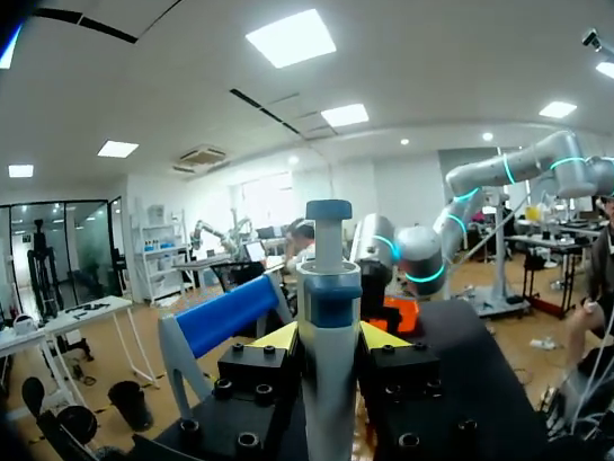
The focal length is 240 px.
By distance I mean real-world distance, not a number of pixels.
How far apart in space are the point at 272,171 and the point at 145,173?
117.11 inches

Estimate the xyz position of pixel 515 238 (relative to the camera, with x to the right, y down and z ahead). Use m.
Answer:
(2.331, 0.078, 1.938)

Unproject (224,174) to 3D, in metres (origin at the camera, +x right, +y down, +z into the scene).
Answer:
(-1.898, -1.286, 5.169)

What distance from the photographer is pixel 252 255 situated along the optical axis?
2501mm

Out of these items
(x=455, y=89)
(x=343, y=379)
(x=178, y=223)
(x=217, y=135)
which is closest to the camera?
(x=343, y=379)

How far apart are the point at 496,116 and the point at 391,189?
289.9 cm

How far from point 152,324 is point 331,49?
3911 millimetres

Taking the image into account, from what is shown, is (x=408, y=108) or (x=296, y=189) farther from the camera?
(x=296, y=189)

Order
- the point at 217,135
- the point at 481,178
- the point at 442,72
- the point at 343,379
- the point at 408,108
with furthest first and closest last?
the point at 217,135 > the point at 408,108 > the point at 442,72 > the point at 481,178 > the point at 343,379

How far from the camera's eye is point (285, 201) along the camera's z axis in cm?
578.7

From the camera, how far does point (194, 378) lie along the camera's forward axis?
249mm

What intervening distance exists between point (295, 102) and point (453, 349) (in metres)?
2.962

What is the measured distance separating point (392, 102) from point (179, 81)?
2642mm

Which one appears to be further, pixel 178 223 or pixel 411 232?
pixel 178 223

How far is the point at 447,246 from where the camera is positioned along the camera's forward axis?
0.572 m

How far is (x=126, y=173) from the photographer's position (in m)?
3.687

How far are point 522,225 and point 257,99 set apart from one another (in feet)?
17.902

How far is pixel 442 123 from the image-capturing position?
3.329m

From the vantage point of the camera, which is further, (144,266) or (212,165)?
(212,165)

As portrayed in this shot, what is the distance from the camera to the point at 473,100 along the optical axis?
244.8cm

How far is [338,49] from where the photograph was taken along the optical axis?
1689 mm

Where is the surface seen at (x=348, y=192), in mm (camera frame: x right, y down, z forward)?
(954, -885, 5414)

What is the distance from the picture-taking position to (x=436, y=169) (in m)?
4.851
